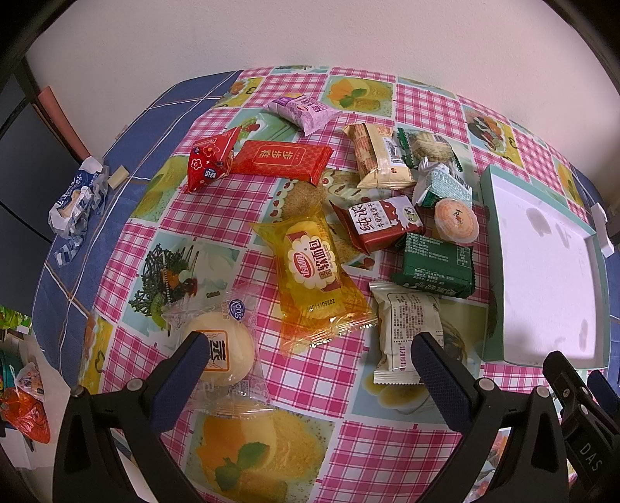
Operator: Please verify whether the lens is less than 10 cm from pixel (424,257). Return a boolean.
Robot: false
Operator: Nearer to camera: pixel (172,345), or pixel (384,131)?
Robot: pixel (172,345)
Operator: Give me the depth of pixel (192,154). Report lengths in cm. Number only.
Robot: 21.8
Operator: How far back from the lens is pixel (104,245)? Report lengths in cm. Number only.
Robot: 23.8
